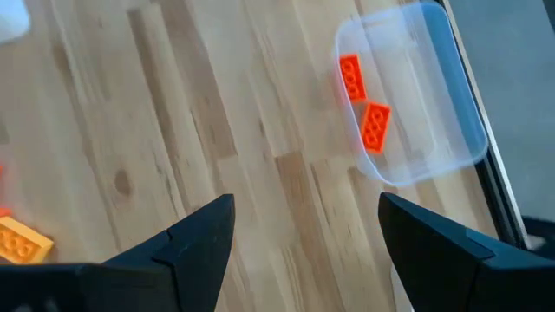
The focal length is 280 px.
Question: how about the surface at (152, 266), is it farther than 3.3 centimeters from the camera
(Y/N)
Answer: Y

